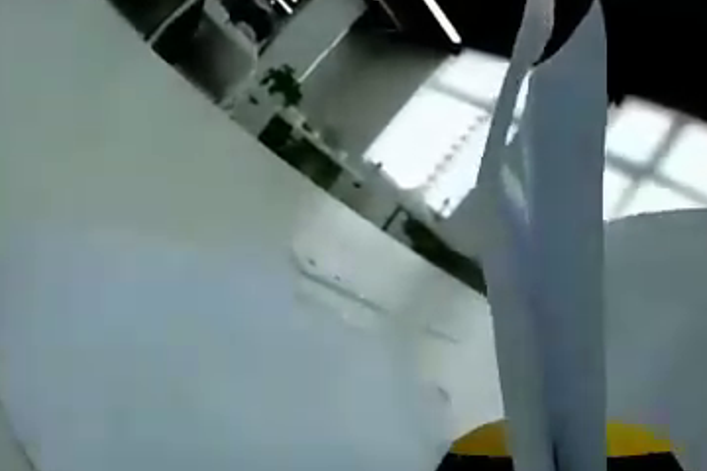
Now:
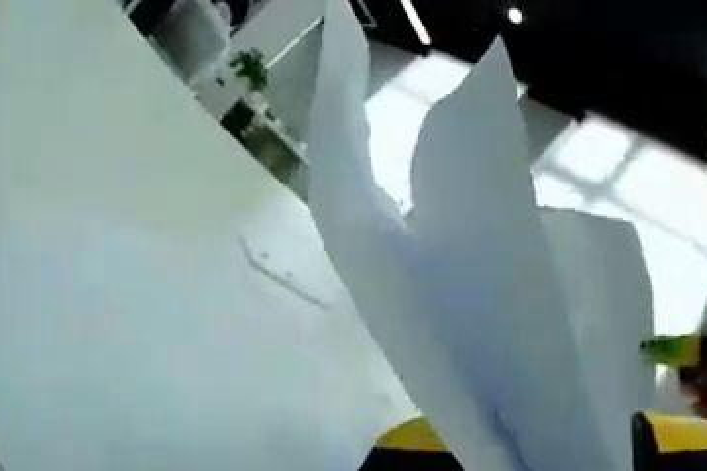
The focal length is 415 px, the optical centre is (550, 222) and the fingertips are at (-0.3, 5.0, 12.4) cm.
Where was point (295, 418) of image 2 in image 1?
[353, 427]
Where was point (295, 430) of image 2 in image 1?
[353, 439]
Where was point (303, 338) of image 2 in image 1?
[358, 344]
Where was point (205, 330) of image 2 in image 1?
[257, 342]
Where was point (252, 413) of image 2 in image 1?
[308, 423]
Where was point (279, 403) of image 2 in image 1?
[336, 411]
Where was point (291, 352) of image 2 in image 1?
[347, 358]
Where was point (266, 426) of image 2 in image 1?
[322, 436]
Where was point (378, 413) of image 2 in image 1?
[437, 416]
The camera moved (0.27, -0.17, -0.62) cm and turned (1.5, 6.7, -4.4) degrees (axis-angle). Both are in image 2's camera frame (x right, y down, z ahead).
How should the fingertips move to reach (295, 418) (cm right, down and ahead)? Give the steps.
Same point in image 1: (353, 427)
Lens distortion: too large to triangulate
Estimated depth ≈ 17.0 cm
Right of the camera ≈ -13.5 cm
Down from the camera ≈ 10.4 cm
From the fingertips = (right, down, depth) - fingertips = (-13.5, 10.4, 17.0) - (-0.3, 5.0, 12.4) = (-13.2, 5.4, 4.6) cm
If I closed now, would that point be between the fingertips? no
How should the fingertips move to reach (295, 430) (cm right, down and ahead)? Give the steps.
Same point in image 1: (353, 439)
Lens distortion: too large to triangulate
Estimated depth ≈ 16.1 cm
Right of the camera ≈ -12.9 cm
Down from the camera ≈ 10.6 cm
From the fingertips = (right, down, depth) - fingertips = (-12.9, 10.6, 16.1) - (-0.3, 5.0, 12.4) = (-12.6, 5.6, 3.7) cm
If I closed now, would that point be between the fingertips? no
